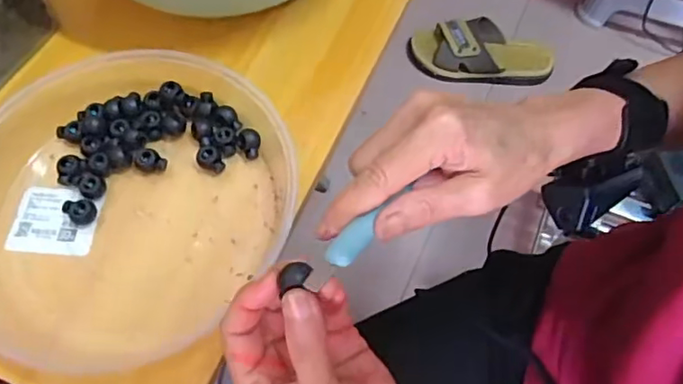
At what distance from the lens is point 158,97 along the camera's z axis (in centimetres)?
45.0

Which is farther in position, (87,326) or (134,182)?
(134,182)

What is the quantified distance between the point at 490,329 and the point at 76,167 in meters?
0.336

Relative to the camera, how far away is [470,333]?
464 millimetres

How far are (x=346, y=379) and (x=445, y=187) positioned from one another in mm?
110

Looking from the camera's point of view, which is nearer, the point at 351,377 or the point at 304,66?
the point at 351,377

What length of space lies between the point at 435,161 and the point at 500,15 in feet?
3.415

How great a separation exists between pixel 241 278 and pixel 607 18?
1048 mm

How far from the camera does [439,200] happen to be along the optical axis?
285mm

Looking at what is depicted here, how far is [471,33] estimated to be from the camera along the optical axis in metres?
1.071

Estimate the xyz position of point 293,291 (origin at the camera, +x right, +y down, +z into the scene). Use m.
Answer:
(-0.021, 0.045, 0.265)

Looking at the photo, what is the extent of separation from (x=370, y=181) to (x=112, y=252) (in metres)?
0.222

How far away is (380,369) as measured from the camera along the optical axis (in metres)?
0.307

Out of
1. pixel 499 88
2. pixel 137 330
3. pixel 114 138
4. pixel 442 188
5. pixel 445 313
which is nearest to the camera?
pixel 442 188

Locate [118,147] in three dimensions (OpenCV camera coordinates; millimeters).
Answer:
(-162, -32, 424)

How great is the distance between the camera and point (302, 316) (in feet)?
0.866

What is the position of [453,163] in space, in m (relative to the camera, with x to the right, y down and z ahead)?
(0.055, -0.014, 0.283)

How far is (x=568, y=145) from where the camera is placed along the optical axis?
313 mm

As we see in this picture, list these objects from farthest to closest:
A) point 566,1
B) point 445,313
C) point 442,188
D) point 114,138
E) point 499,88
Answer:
point 566,1 → point 499,88 → point 445,313 → point 114,138 → point 442,188

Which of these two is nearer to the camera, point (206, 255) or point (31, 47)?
point (206, 255)

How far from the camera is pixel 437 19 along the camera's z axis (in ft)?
4.019

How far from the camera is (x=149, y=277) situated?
0.401m

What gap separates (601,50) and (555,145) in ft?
3.220
